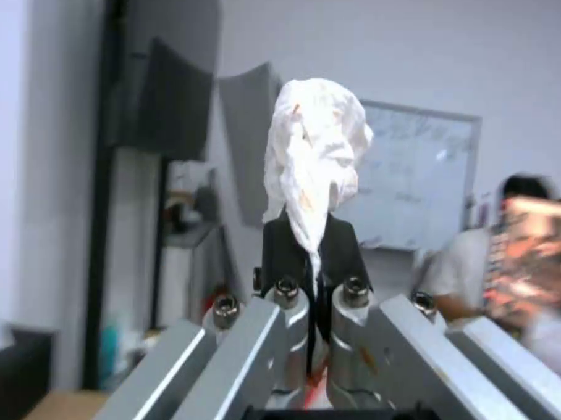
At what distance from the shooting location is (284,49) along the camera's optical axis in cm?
268.6

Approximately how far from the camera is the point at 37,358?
561mm

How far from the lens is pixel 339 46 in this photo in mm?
2747

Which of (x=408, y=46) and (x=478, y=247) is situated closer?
(x=478, y=247)

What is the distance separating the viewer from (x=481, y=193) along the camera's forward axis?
283.3 centimetres

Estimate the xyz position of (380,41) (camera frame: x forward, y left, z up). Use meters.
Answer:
(2.756, -0.908, 1.148)

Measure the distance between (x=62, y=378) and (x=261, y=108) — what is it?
3.799 feet

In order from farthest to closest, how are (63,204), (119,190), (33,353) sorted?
(119,190)
(63,204)
(33,353)

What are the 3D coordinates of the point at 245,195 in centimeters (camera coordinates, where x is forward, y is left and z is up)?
(194.7, 22.1, 6.8)

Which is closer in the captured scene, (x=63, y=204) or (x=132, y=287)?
(x=63, y=204)

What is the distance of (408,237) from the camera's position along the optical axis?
2.782 meters

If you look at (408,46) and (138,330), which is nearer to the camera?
(138,330)

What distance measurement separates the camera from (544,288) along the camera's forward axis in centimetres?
101.5

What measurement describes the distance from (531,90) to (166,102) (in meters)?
3.323

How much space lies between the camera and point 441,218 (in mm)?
2819

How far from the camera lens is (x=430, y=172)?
109.00 inches

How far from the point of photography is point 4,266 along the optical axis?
0.617m

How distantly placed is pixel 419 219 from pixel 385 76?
3.394 feet

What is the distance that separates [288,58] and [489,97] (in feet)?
6.131

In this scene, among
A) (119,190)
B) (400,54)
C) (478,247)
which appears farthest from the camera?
(400,54)

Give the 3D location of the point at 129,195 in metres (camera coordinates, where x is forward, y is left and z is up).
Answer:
(1.014, 0.509, 0.036)

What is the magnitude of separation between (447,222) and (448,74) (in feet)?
3.373

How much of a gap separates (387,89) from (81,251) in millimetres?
2645
